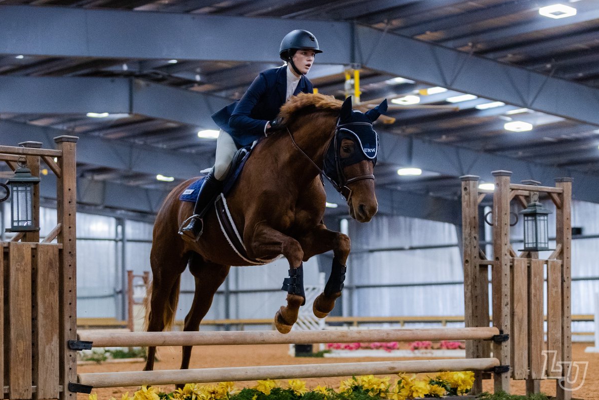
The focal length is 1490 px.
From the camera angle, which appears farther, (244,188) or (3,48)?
(3,48)

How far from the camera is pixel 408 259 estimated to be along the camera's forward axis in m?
47.1

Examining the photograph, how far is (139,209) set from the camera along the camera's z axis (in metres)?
44.6

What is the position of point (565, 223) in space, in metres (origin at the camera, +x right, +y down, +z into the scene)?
(2.21, 0.19, 12.37)

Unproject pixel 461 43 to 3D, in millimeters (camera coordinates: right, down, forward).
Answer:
(2463, -2378, 22624)

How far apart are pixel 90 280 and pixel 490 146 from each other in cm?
1681

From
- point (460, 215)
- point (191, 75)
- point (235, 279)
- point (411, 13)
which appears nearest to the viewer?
point (411, 13)

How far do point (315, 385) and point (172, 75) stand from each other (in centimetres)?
1133

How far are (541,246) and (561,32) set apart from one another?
10531 mm

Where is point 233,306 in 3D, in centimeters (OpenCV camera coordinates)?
(-232, 371, 5206)

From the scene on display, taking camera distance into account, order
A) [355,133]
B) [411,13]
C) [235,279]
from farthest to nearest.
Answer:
1. [235,279]
2. [411,13]
3. [355,133]

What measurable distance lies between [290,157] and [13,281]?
5.12ft

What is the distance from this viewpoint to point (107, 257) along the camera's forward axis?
1898 inches

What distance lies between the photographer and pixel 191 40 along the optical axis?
19141mm

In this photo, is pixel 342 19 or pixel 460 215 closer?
pixel 342 19

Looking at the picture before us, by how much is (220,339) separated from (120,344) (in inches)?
23.5

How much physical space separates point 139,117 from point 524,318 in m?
20.2

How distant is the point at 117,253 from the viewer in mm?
48627

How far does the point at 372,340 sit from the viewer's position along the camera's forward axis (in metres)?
9.20

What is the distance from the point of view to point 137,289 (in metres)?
54.7

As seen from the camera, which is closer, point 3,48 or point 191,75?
point 3,48

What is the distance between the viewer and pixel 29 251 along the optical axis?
25.2ft

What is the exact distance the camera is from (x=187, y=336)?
7953mm
